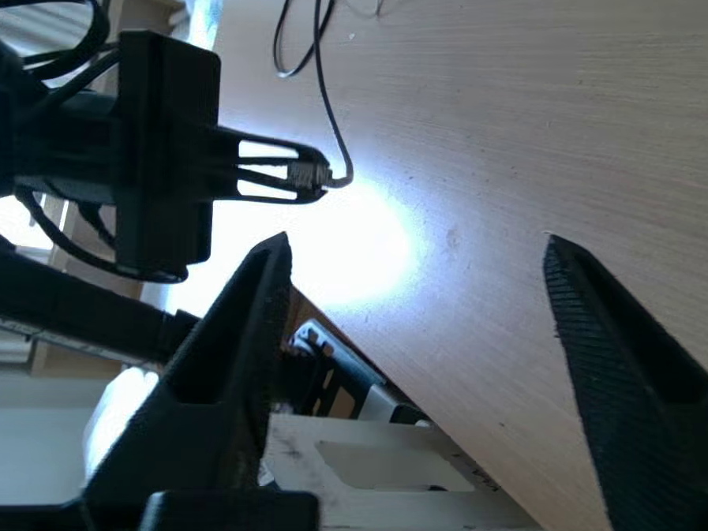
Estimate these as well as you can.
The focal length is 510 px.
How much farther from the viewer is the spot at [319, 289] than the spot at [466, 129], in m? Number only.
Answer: 0.164
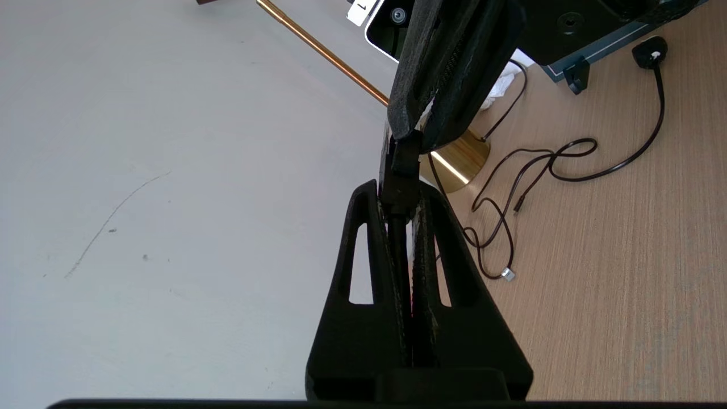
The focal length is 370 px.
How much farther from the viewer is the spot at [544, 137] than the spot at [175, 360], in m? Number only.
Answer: 0.097
